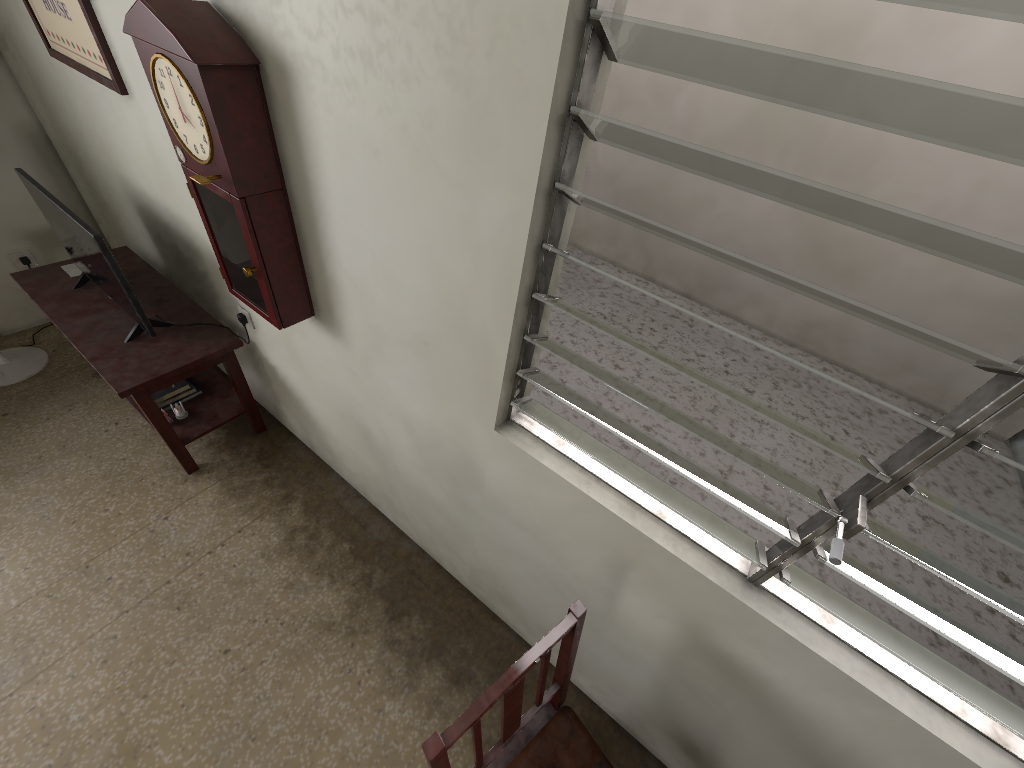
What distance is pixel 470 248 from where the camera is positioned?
0.796 meters

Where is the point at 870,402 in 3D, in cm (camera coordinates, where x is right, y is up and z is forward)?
(275.6, -14.2, 318.6)

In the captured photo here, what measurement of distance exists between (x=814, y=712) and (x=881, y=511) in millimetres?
2201

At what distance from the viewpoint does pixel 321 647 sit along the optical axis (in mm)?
1585

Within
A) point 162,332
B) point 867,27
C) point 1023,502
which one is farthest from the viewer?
point 1023,502

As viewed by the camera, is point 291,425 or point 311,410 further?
point 291,425

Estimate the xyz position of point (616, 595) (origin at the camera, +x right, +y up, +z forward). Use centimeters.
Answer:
(27.9, -56.5, 110.7)

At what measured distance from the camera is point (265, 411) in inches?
91.71

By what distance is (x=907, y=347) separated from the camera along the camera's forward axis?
313.4 cm

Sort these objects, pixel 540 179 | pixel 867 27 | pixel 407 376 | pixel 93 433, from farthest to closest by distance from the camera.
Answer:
1. pixel 867 27
2. pixel 93 433
3. pixel 407 376
4. pixel 540 179

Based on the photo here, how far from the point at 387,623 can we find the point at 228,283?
1395 mm

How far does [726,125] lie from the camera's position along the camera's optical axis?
311.6cm

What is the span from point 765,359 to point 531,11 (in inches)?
139.51

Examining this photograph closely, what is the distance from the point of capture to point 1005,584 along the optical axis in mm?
2208

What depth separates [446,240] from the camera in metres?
0.823

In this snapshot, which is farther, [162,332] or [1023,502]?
[1023,502]

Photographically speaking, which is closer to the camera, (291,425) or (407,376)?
(407,376)

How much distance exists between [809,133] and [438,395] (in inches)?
131.71

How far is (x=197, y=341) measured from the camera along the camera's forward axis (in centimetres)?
178.4

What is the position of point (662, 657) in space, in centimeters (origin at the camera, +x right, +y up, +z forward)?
(40.8, -74.2, 112.5)

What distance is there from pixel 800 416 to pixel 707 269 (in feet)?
4.916

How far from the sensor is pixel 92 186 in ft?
7.151

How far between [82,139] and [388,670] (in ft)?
8.755
